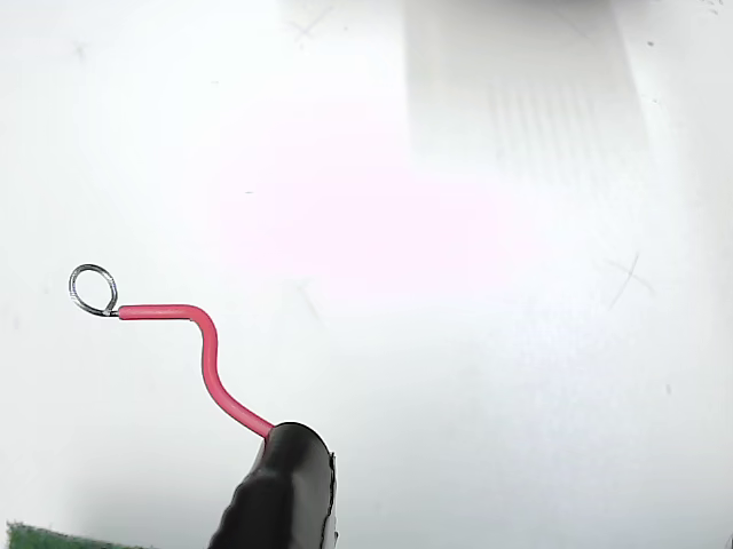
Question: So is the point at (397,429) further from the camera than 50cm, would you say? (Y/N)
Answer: N.

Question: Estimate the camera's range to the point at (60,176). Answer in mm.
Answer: Approx. 271mm.

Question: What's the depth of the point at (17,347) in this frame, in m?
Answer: Approx. 0.246m.

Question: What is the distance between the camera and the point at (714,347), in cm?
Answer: Approx. 23.5cm.

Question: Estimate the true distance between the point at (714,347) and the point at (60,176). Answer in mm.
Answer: Approx. 239mm.

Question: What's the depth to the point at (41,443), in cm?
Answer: Approx. 23.3cm.

